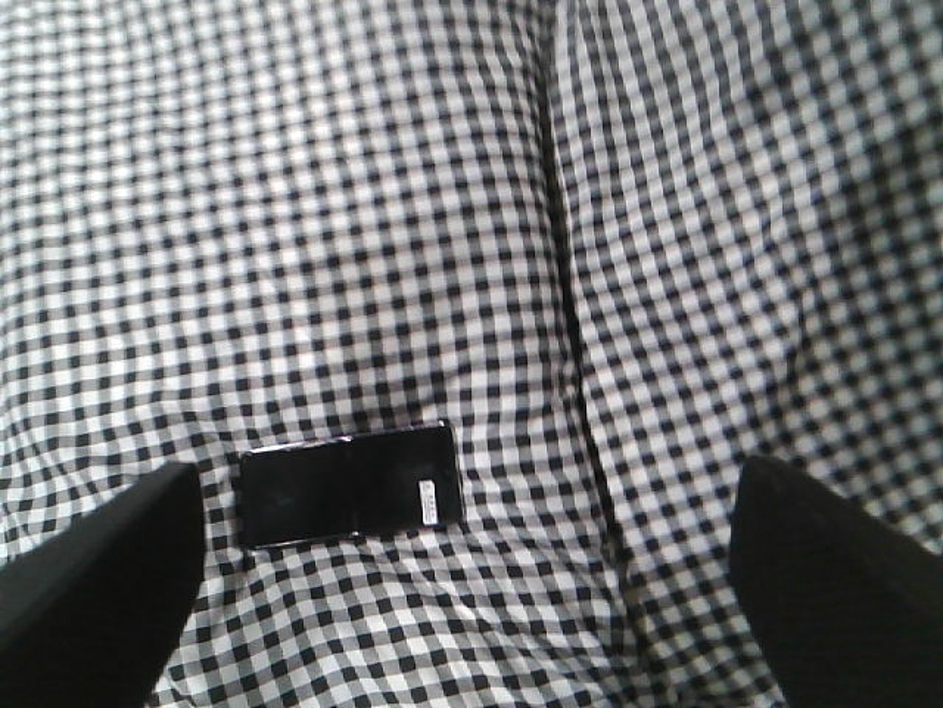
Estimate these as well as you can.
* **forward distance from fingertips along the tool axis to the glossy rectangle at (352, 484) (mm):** 372
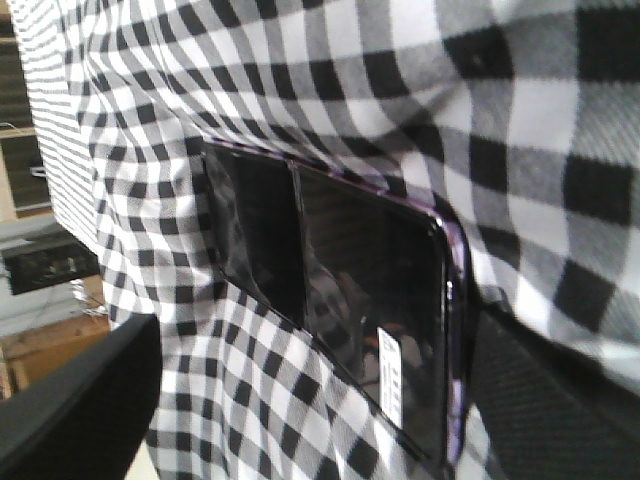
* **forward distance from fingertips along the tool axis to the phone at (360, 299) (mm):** 35
